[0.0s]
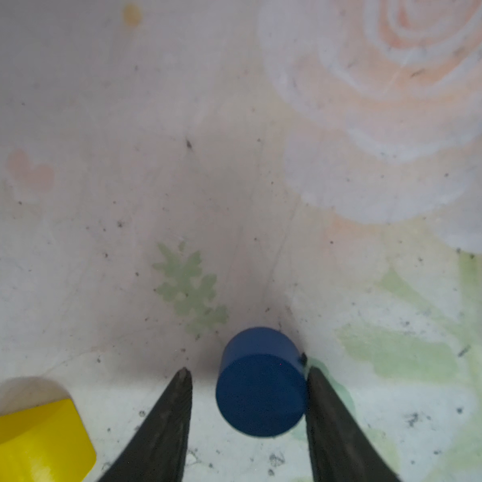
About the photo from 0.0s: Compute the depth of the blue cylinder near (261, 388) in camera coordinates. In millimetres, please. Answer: 85 mm
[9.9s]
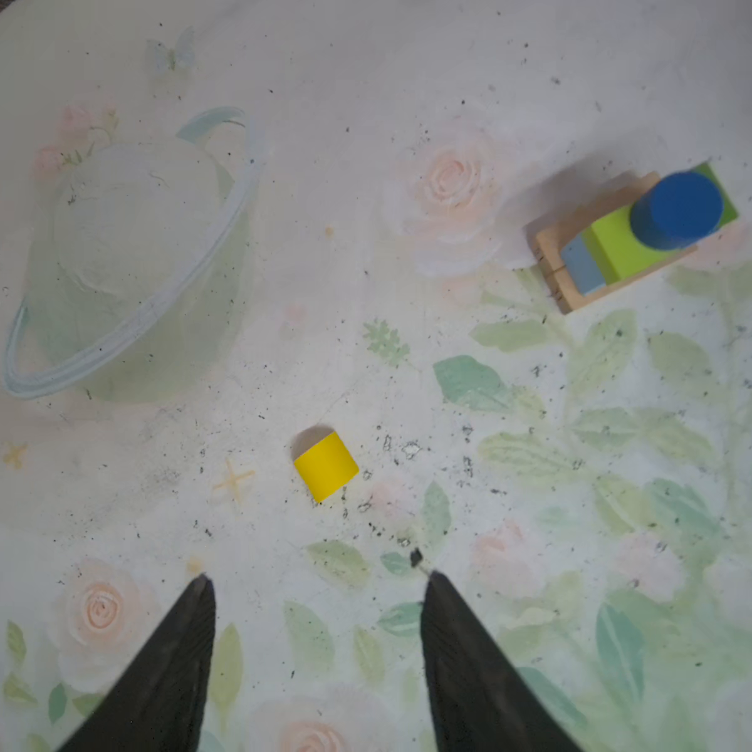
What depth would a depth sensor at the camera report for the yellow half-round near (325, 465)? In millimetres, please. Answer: 272 mm
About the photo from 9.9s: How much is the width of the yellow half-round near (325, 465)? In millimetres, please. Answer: 34 mm
